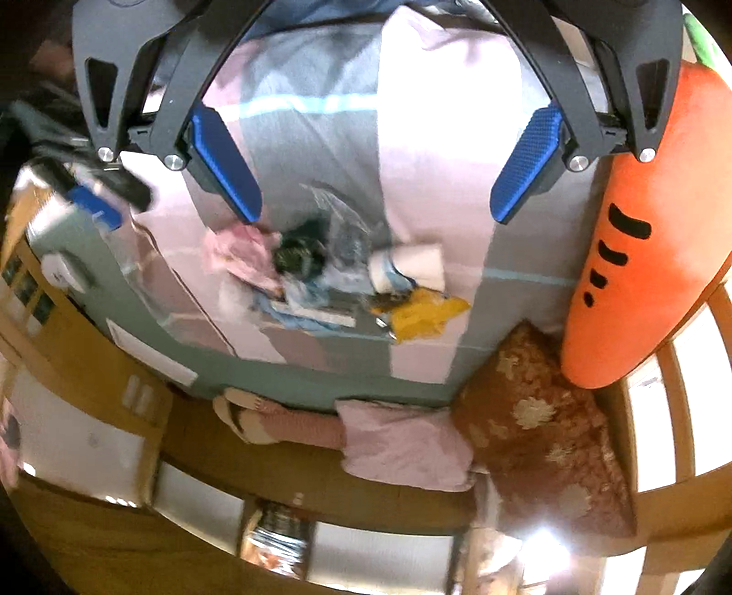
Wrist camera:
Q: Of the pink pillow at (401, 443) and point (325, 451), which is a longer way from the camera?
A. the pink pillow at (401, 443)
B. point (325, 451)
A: B
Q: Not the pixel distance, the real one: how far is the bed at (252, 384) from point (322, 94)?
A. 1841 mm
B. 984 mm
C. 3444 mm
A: B
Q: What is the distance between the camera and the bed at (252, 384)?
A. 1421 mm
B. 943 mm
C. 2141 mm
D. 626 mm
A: B
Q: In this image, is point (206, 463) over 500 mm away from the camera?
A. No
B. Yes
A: B
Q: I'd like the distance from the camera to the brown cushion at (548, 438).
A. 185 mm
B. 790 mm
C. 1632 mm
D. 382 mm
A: D
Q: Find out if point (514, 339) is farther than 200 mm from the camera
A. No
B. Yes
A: B
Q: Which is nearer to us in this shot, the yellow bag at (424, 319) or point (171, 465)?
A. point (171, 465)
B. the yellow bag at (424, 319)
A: B
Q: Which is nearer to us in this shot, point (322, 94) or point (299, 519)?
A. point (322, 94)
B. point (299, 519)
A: A
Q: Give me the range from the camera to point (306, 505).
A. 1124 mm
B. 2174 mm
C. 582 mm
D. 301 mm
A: A
